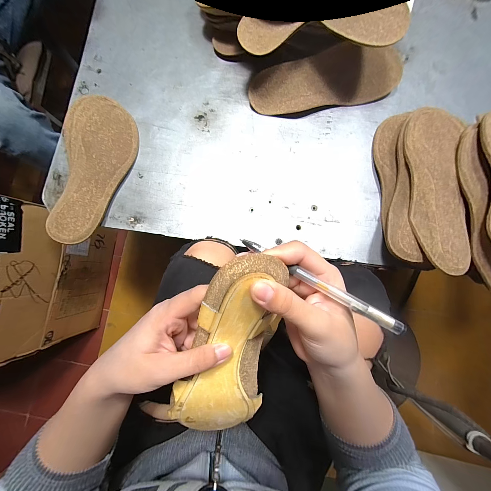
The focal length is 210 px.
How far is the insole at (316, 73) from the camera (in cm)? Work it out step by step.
Edge pixels: (248, 88), (402, 66)
Actual size parallel to the image plane ≈ 26.7 cm
Size in the image = √((402 − 248)² + (88 − 66)²) = 156 px
Distance from the camera = focal length × actual size / size in the image = 210 × 26.7 / 156 = 35.9 cm
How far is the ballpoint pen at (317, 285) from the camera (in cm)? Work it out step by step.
Edge pixels: (241, 241), (404, 331)
Actual size parallel to the image plane ≈ 14.2 cm
Size in the image = √((404 − 241)² + (331 − 241)²) = 186 px
Distance from the camera = focal length × actual size / size in the image = 210 × 14.2 / 186 = 16.0 cm
